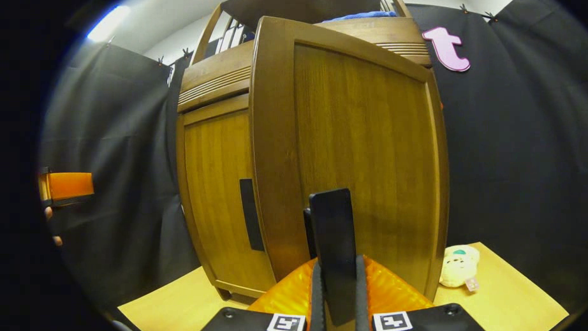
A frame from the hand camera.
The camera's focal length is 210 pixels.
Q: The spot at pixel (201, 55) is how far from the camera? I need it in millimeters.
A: Around 510 mm
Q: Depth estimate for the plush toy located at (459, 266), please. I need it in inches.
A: Around 15.4 in
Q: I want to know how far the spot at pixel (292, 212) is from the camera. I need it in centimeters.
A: Around 16.1 cm
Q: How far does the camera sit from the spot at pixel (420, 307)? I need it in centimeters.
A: Around 6.2 cm
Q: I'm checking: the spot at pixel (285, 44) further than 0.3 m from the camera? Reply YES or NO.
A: NO
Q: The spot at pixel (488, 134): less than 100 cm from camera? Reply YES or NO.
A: YES
